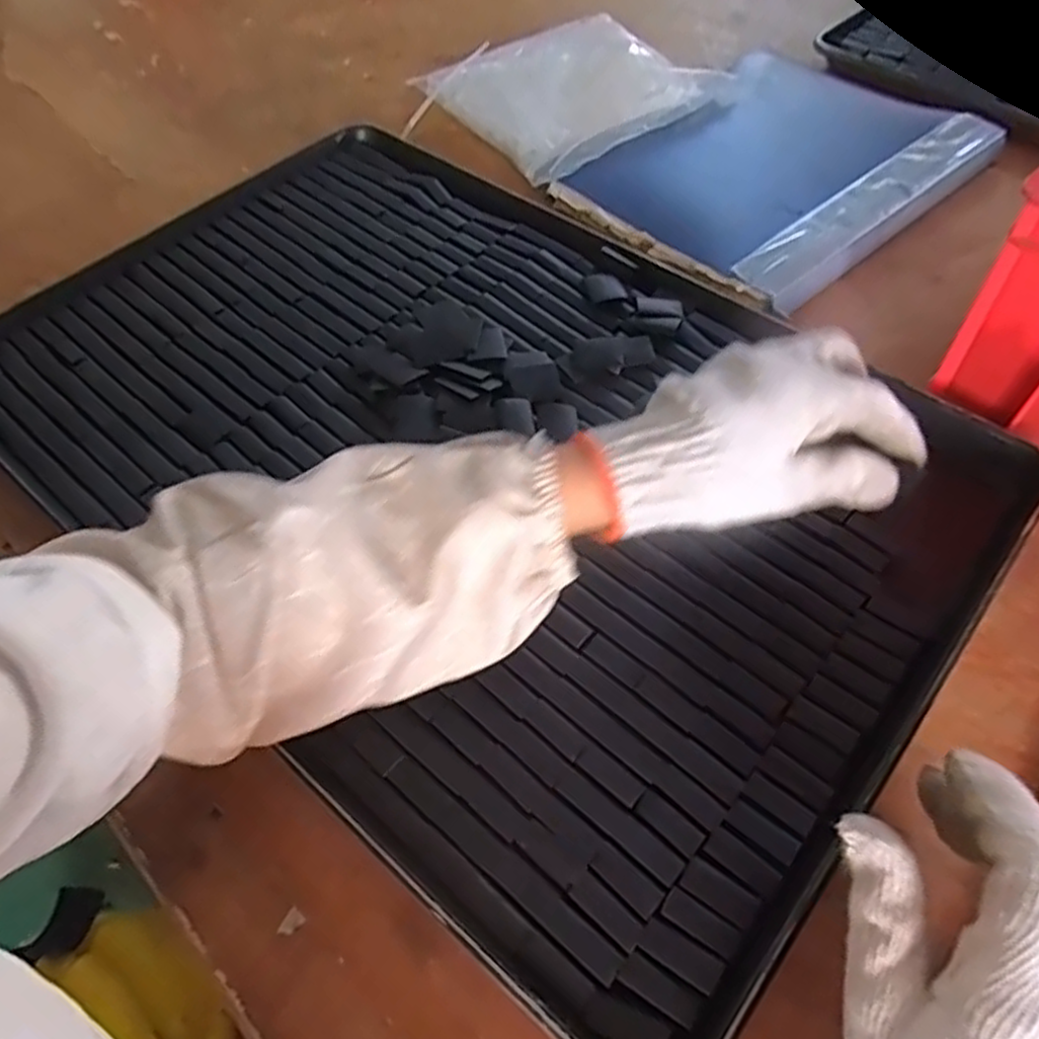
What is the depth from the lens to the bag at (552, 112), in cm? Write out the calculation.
Opposite edges: (408, 83), (736, 79)
Real size parallel to the image plane ≈ 29.7 cm
Apparent size = √((736 − 408)² + (83 − 79)²) = 328 px
Focal length ≈ 760 px
Distance from the camera = focal length × real size ÷ apparent size = 760 × 29.7 ÷ 328 = 68.8 cm
